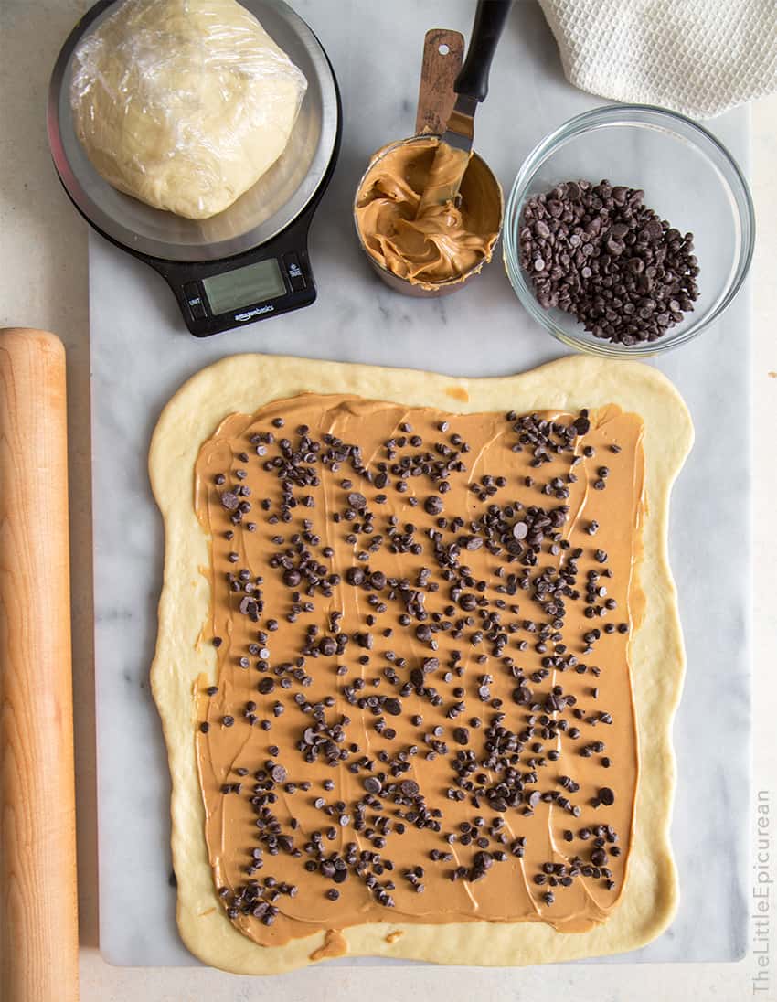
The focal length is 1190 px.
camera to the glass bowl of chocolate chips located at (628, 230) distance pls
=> 66.6 centimetres
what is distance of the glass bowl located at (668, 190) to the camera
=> 69.9 centimetres
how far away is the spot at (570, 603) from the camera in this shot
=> 69.7 centimetres
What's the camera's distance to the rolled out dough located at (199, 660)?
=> 69.0 centimetres
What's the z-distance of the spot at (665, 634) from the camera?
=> 69.5 centimetres
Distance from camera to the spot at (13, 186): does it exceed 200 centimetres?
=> No
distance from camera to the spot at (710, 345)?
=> 70.5 centimetres
